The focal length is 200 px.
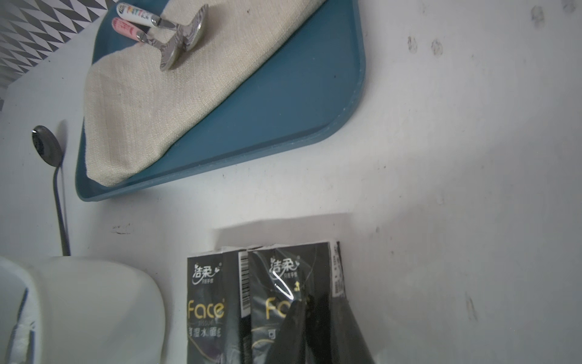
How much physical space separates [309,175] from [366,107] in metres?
0.047

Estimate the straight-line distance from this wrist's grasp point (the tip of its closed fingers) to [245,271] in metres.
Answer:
0.034

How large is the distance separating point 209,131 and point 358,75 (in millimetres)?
109

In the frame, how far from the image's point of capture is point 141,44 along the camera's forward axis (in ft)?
0.617

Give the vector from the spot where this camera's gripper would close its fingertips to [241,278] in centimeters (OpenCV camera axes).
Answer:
(-3.2, -0.9, 0.8)

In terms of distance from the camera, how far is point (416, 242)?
3.77 inches

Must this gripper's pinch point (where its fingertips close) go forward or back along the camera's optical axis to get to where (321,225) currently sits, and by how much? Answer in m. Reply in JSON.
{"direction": "forward", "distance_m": 0.019}

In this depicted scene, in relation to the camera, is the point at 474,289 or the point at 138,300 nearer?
the point at 474,289

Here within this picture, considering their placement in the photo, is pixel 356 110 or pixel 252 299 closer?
pixel 252 299

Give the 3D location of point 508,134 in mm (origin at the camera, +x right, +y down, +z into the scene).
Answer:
(88, -22, 87)

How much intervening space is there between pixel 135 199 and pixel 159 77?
0.103 m

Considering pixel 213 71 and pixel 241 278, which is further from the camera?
pixel 213 71

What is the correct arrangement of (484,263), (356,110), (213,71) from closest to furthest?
(484,263), (356,110), (213,71)

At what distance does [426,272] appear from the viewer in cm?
9.3

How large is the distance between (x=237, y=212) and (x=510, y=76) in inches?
6.18

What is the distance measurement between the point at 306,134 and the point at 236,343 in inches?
4.28

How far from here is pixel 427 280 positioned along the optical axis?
0.302 feet

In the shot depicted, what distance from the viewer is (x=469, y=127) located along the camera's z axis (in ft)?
0.305

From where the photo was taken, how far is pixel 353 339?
0.214 feet

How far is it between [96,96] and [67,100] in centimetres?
16.2

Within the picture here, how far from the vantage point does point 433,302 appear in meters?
0.090

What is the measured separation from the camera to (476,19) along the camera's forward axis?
0.322ft

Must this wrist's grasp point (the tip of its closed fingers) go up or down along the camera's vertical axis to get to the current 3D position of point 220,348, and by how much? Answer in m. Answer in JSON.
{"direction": "down", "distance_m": 0.025}

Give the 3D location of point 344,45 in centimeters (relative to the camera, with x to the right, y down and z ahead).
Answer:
(2.3, -7.7, 11.7)

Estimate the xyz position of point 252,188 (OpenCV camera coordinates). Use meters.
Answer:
(-0.034, -0.001, 0.136)

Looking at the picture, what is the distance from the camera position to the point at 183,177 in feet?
0.509

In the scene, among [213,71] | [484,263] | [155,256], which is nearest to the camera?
[484,263]
